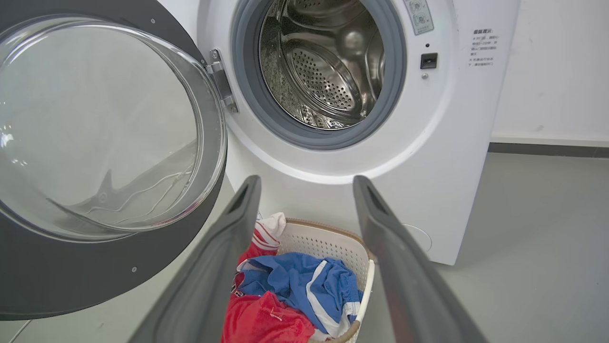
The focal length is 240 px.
(1) Is distance camera to point (372, 303) smaller than 70 centimetres?
Solution: Yes.
(2) Which has the larger depth value, point (458, 144) or point (255, 283)?
Solution: Point (255, 283).
(3) what is distance of point (316, 308) to the camera
Solution: 47.3 centimetres.
(4) Tell me the distance from the camera to point (518, 268).
Solution: 53.4 centimetres.
(5) How far away from the viewer does point (264, 134) sit?
Solution: 57.6 centimetres.
(6) What depth would a depth sensor at the camera report for point (473, 137)?
Solution: 36.7 centimetres.
